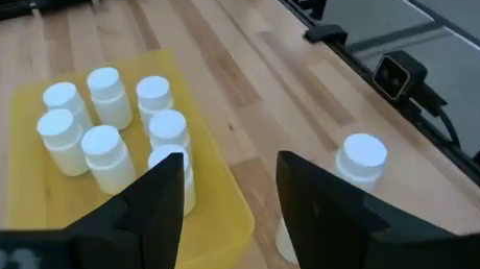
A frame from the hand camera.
the round white cap at <103, 80> width (real)	3.6 centimetres
the white bottle at <111, 104> width across	3.6 centimetres
the white bottle at <111, 104> range from camera	37.6 centimetres
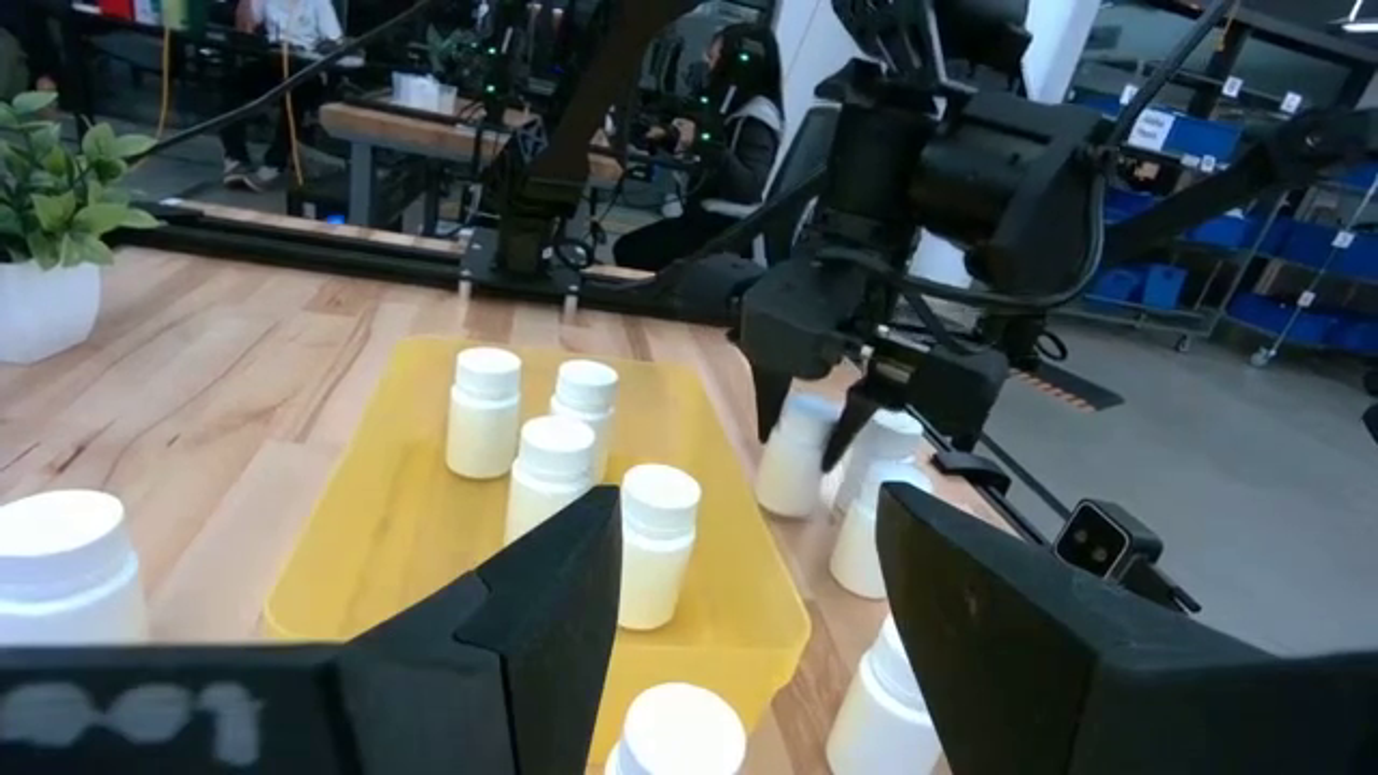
the bottle at <485, 395> width (real)	3.7 centimetres
the little green plant at <65, 205> range from camera	39.3 centimetres
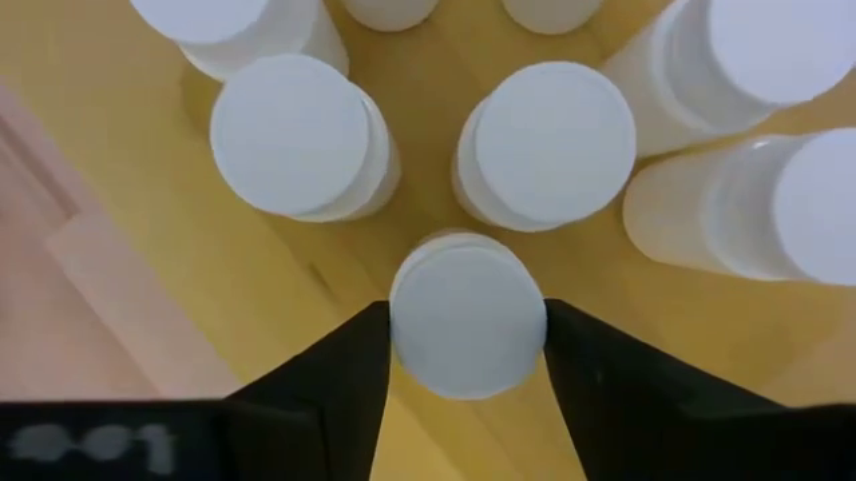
the white bottle at <741, 211> range from camera	10.4 centimetres
